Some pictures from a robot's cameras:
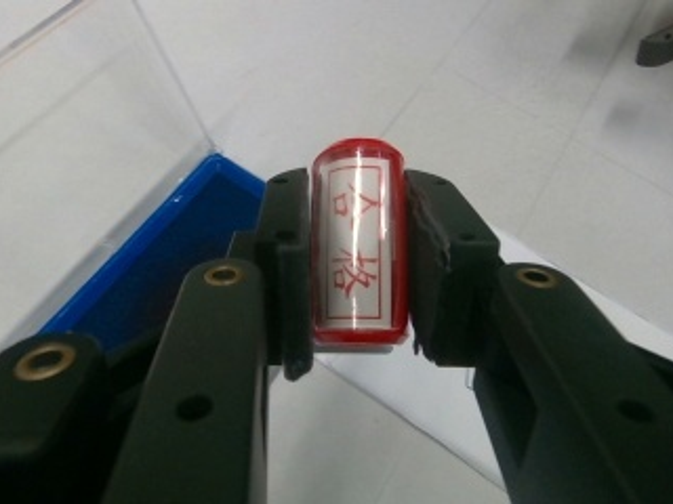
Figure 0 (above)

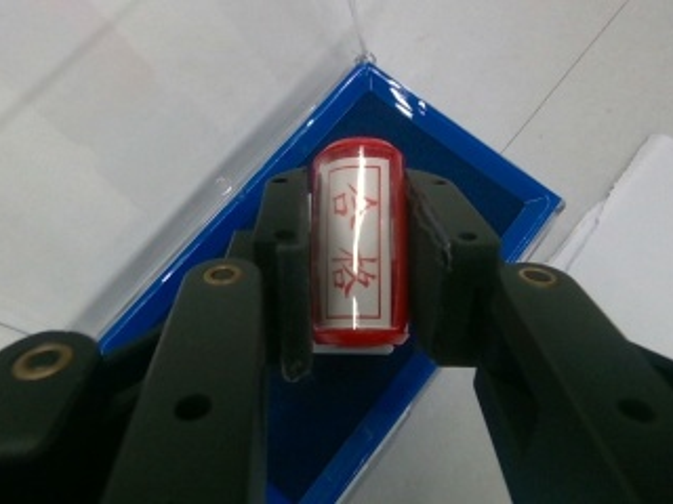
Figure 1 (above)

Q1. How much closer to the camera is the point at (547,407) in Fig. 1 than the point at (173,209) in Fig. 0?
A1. 5.7in

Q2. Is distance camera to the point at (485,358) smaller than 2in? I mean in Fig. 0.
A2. no

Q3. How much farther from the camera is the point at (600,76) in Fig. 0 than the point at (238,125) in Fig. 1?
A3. 5.4in

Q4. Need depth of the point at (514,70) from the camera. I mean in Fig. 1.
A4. about 7.0in

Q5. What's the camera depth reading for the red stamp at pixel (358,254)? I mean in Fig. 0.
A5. about 4.0in

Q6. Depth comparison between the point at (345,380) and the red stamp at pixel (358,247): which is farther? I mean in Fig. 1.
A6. the point at (345,380)

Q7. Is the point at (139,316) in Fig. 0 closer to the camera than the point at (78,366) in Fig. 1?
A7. no

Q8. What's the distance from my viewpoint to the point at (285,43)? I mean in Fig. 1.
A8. about 7.0in

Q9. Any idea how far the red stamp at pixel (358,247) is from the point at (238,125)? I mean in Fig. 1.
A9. about 3.6in

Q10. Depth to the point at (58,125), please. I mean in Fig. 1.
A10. about 6.6in

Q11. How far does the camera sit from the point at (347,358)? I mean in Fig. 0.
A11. about 7.9in

